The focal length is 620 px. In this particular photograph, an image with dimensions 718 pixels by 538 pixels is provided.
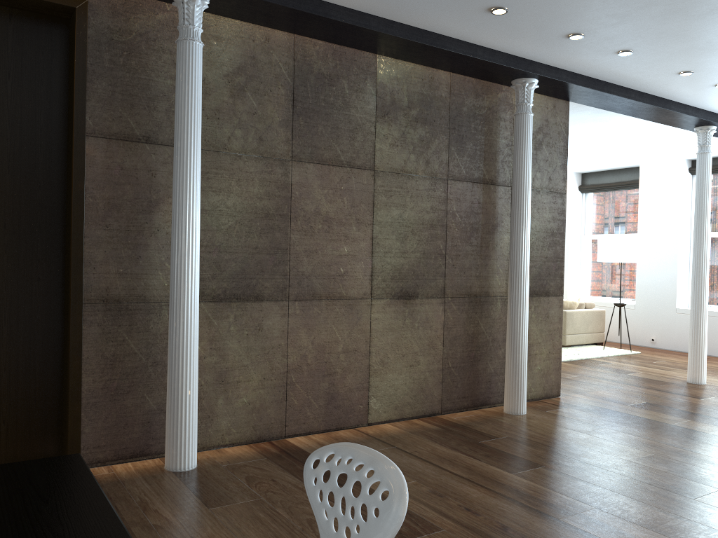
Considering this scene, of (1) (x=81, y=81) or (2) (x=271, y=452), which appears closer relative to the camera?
(1) (x=81, y=81)

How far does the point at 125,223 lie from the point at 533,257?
145 inches

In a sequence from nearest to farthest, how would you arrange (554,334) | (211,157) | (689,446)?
1. (211,157)
2. (689,446)
3. (554,334)

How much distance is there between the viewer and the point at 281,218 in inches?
174

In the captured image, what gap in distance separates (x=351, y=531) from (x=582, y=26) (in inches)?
161

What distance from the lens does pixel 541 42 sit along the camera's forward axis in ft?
15.5

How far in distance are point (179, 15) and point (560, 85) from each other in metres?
3.37

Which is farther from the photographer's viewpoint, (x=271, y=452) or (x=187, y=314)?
(x=271, y=452)

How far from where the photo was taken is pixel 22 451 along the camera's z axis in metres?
3.77

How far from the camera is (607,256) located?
9277mm

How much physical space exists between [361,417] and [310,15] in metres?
2.94

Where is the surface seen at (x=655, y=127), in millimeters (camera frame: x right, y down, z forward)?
(3588, -1715, 7512)

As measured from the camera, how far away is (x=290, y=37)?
14.5 ft

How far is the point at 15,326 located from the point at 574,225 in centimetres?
983

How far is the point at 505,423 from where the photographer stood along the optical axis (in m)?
5.07

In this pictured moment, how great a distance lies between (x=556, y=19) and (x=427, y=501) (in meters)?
3.27

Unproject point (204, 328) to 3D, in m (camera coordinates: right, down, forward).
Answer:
(-1.03, 0.39, 4.13)

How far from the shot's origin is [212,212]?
13.6 ft

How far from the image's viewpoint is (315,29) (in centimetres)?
429

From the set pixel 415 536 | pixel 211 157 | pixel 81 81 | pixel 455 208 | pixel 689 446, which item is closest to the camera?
pixel 415 536

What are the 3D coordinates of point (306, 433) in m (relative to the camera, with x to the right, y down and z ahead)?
(-0.39, 1.22, 4.58)

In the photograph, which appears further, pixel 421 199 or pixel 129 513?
pixel 421 199

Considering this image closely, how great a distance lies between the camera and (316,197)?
4.57 m
